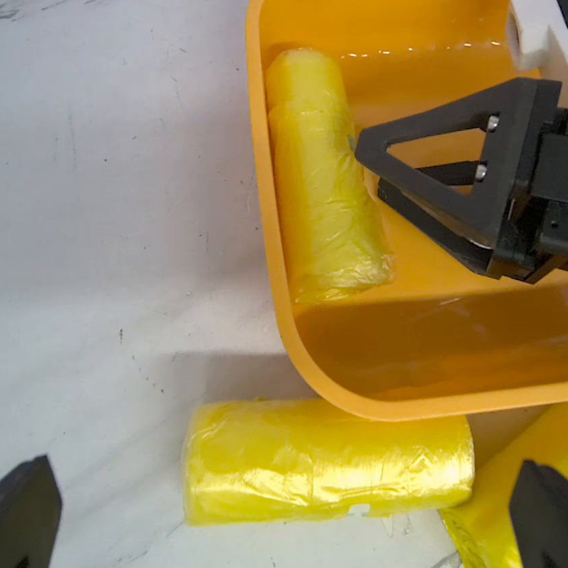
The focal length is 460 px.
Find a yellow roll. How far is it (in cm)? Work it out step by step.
Location: (282, 460)
Edges: (183, 465), (473, 453)
Apparent size = √((473 - 183)² + (465 - 453)²) = 290 px
Physical size ≈ 13.6 cm
Depth = focal length · physical size / apparent size = 460 · 13.6 / 290 = 21.6 cm
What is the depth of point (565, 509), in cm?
8.0
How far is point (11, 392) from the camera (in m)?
0.25
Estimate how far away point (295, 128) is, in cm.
25.8
